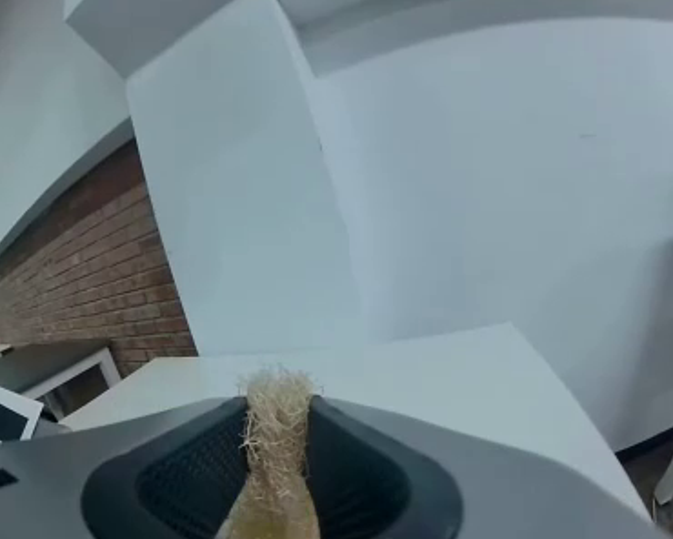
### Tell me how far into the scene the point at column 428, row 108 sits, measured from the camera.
53.0 cm

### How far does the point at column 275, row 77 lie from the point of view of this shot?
39.8 cm

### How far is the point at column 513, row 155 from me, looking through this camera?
52.5 cm

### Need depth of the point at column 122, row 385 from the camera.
47.4 cm

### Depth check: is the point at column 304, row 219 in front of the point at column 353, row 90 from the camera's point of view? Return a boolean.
true

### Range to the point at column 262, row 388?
10.1 cm

